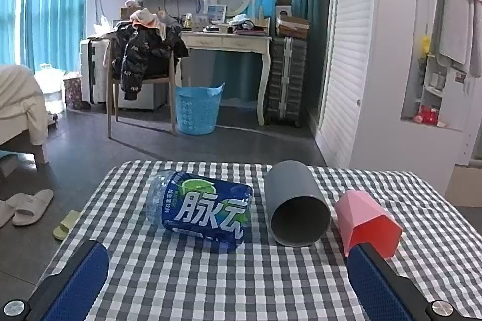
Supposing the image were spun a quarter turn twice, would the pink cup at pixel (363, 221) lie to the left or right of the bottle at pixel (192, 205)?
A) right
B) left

B

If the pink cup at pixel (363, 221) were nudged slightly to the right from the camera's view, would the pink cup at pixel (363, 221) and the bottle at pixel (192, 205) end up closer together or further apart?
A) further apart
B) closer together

A

